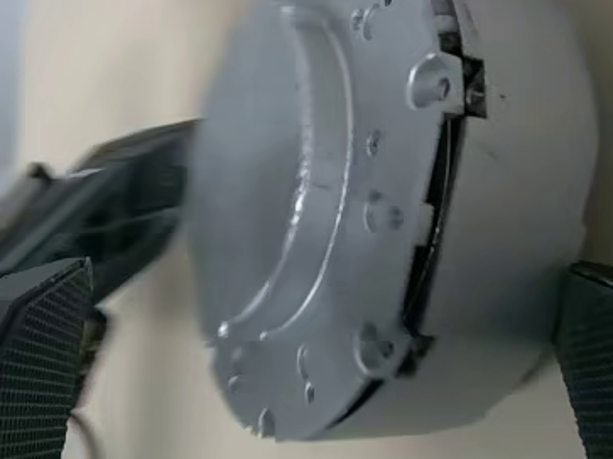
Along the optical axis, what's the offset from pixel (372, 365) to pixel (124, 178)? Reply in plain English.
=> Pixel (124, 178) is 7.6 cm farther back.
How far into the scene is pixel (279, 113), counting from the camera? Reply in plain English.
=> Roughly 11.2 cm from the viewpoint.
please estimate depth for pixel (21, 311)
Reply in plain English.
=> It's 7.2 cm away.
